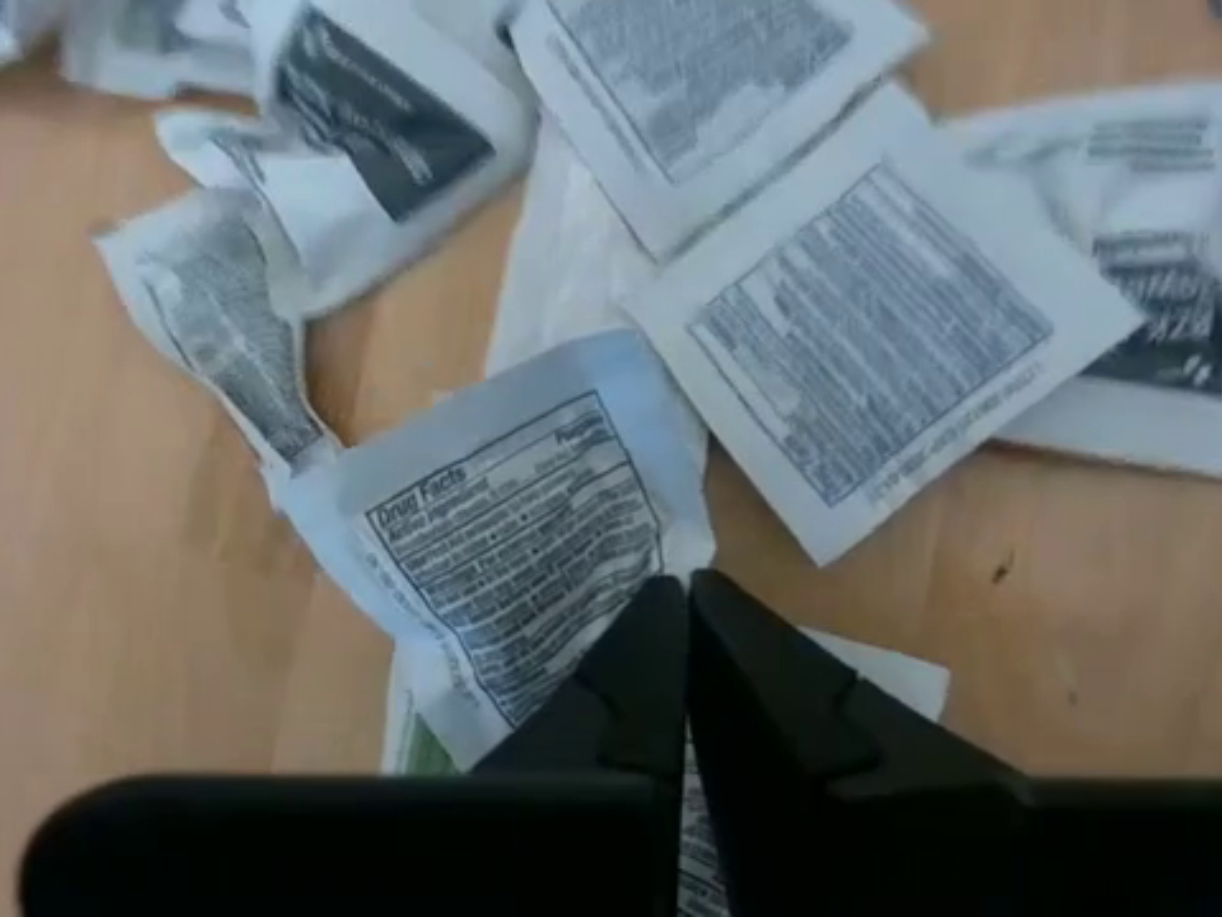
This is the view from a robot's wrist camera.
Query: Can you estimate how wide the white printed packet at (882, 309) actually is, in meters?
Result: 0.052 m
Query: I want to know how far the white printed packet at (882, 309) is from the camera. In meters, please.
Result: 0.114 m
